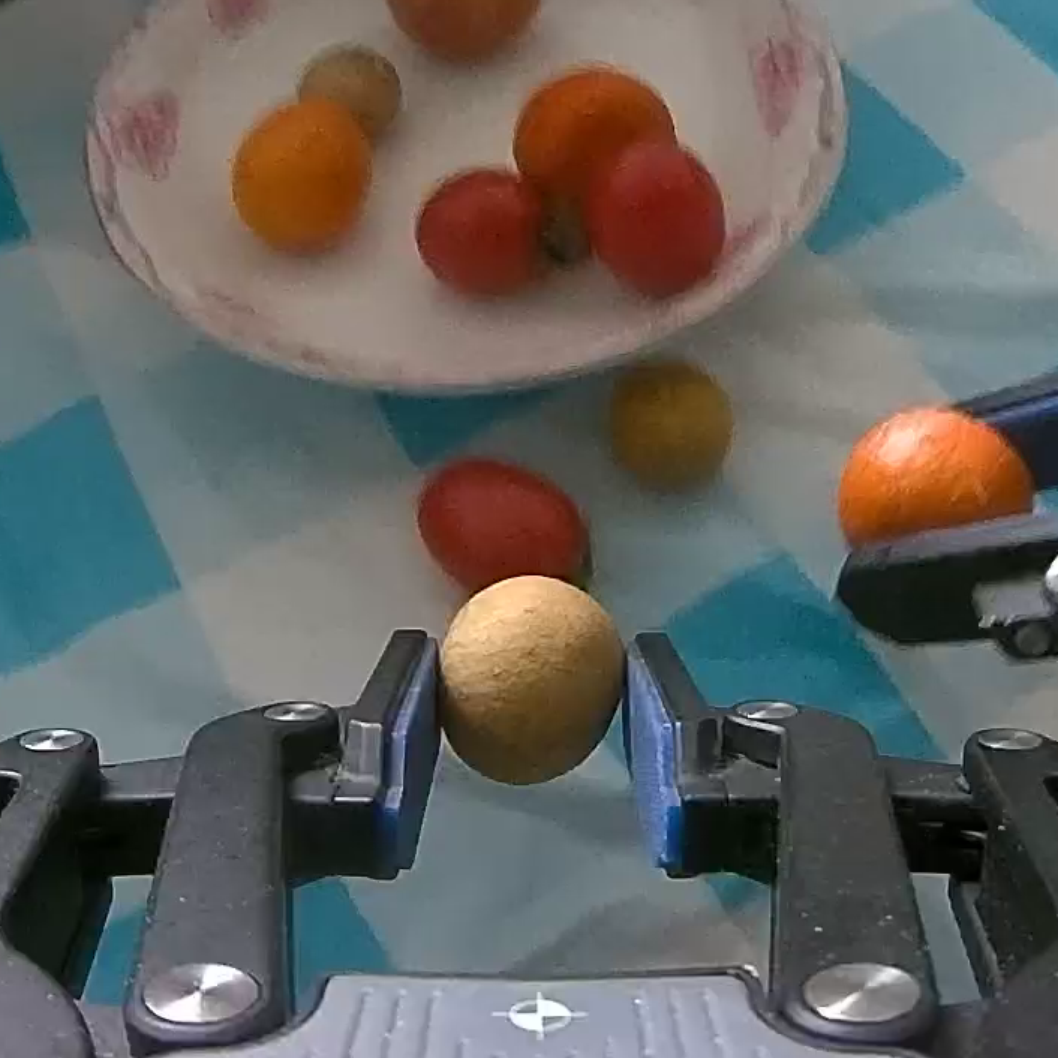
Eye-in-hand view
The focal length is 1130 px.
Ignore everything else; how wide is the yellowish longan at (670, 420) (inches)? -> Approx. 1 in
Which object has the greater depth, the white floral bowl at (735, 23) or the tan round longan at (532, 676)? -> The white floral bowl
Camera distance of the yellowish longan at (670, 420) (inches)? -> Approx. 9 in
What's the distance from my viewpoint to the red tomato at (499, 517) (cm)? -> Approx. 21 cm
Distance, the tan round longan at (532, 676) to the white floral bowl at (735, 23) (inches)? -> Approx. 8 in
